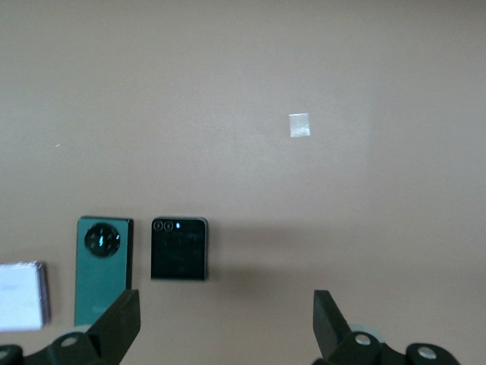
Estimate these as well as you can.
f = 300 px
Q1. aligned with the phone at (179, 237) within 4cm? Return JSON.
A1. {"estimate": false}

